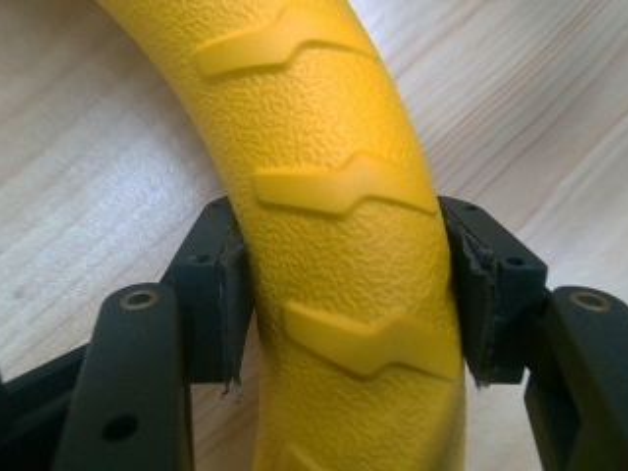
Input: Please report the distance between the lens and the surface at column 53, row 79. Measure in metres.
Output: 0.121 metres
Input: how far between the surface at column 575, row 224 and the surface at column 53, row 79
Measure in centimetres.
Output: 18.0 centimetres
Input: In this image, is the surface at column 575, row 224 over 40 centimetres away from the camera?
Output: no
